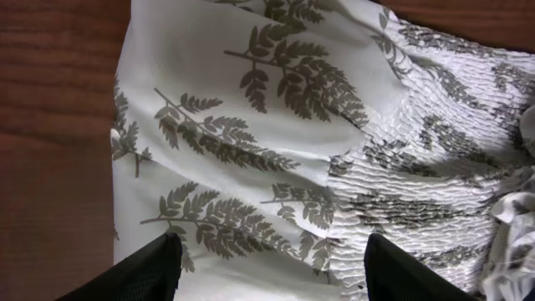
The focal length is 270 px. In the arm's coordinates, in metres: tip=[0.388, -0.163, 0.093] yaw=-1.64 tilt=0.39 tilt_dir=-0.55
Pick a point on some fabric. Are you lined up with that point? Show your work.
Fabric: pixel (314, 130)
Going straight down, the gripper lands at: (246, 191)
Offset right in the image ≈ 0.039 m
Offset up in the image ≈ 0.038 m
Image right, in the arm's axes = (cos(yaw), sin(yaw)) = (cos(-1.64), sin(-1.64)) = (-0.069, -0.998)
Image up, in the arm's axes = (-sin(yaw), cos(yaw)) = (0.998, -0.069)
Move = offset right × image right + offset up × image up = 0.039 × (-0.069, -0.998) + 0.038 × (0.998, -0.069) = (0.035, -0.042) m
New position = tip + move = (0.388, -0.163) + (0.035, -0.042) = (0.423, -0.205) m
Length of the move = √(0.035² + (-0.042)²) = 0.055 m
Lined up (within 0.02 m)? 0.055 ≥ 0.02, so no
